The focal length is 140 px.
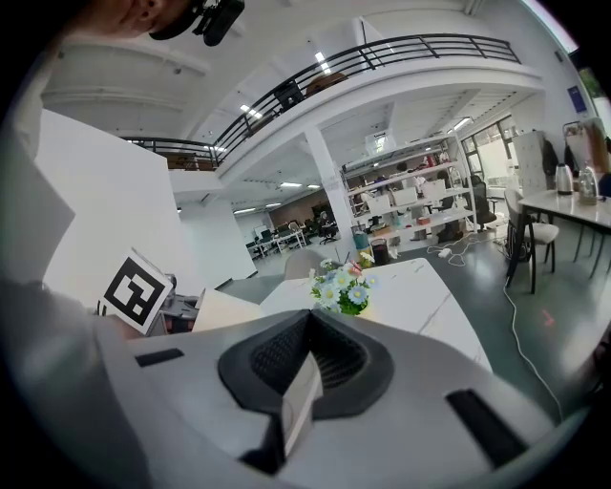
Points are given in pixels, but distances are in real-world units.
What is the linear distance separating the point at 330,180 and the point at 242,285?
130.32 inches

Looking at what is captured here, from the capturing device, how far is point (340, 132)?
2.795 meters

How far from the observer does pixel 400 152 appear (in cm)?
193.2

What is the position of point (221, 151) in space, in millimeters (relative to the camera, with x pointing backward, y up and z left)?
(-3018, 2298, 2305)

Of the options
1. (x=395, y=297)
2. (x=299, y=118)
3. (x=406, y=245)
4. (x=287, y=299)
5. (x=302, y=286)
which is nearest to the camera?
(x=395, y=297)

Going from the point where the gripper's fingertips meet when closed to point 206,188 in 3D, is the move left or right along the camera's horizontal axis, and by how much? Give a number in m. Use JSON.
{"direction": "left", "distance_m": 2.266}

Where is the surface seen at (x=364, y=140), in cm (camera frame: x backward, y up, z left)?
(-342.7, 278.6, -150.3)

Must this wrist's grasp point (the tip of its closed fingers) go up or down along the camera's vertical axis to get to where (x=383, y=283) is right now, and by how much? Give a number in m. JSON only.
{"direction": "down", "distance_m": 0.095}

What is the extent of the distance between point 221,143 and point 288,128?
2.222m

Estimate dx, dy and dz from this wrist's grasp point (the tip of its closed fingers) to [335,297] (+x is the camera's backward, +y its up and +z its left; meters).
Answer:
(-0.127, -0.044, -0.050)

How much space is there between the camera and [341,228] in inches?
87.90

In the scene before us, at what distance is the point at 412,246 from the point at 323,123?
2.582m

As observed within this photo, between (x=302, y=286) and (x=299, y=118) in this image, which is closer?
(x=302, y=286)

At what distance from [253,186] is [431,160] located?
4.229 metres

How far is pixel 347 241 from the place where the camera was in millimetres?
2249

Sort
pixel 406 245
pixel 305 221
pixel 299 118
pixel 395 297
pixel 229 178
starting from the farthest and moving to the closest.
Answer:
pixel 305 221
pixel 229 178
pixel 406 245
pixel 299 118
pixel 395 297

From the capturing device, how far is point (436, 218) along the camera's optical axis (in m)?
1.857

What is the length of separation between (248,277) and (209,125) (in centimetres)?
601.4

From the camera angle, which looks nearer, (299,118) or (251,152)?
(299,118)

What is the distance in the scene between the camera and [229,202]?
446.0 cm

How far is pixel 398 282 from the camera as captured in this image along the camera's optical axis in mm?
426

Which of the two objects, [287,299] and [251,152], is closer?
[287,299]

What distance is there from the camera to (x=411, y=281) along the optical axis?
399 millimetres

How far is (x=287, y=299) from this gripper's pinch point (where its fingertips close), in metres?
0.521

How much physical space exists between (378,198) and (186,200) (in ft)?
14.038

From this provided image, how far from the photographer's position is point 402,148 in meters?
1.649

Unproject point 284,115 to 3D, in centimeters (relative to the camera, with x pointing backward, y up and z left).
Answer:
(-193.0, 208.3, 42.3)
